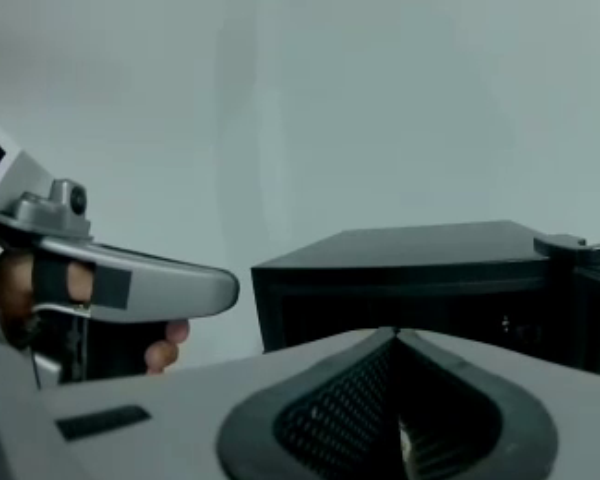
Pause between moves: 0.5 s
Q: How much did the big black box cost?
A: Can't tell from the photo.
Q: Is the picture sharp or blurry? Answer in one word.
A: Blurry
Q: Would pixel (532, 93) be farther from the viewpoint than pixel (165, 119)?
A: no
Q: The spot located at (401, 261) is how far from the camera, in inches?
A: approx. 11.3 in
Q: Compute the depth of pixel (218, 231) in camera coordinates. (Unit: inches)
A: approx. 30.3 in
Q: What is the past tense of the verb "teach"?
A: Taught
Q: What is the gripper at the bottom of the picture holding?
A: It isn't clear from this view whether anything is held between its jaws.
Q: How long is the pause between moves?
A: 0.5 s
